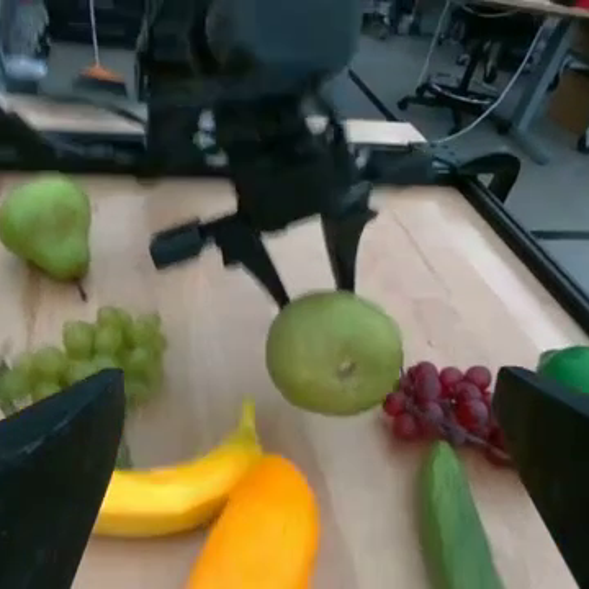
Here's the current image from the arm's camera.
Question: Is the pear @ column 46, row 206 at a distance of at most 10 inches from the gripper's fingertips, in a straight line?
Answer: No.

Question: Relative to the green round fruit @ column 332, row 342, is the gripper positioned on the left or the right in this image?
Answer: Left.

Question: In the direction the gripper is pointing, would moving 20 inches leave the fingertips short of the dark red fruit @ column 478, row 375?
Answer: No.

